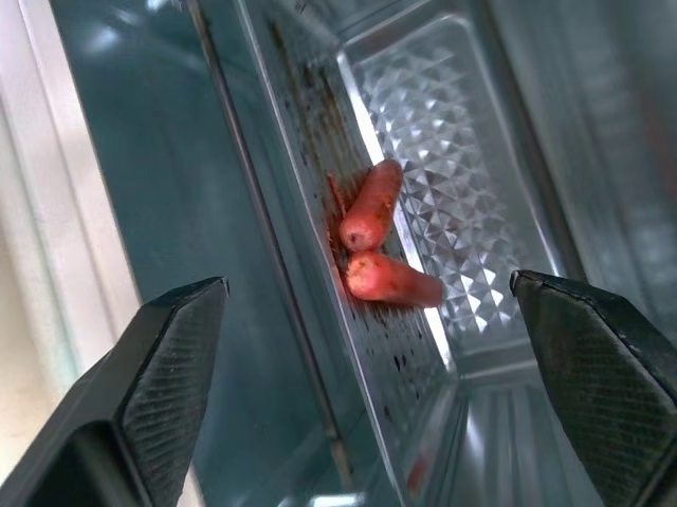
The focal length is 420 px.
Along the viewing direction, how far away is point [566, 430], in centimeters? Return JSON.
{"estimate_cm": 8.5}
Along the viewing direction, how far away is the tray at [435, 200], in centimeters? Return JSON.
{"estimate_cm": 35.5}
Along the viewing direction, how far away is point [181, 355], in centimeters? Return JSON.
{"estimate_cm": 7.4}
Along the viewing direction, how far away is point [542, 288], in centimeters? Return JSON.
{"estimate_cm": 8.9}
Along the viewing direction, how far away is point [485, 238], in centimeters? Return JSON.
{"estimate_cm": 34.4}
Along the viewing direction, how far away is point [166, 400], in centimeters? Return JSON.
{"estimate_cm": 6.7}
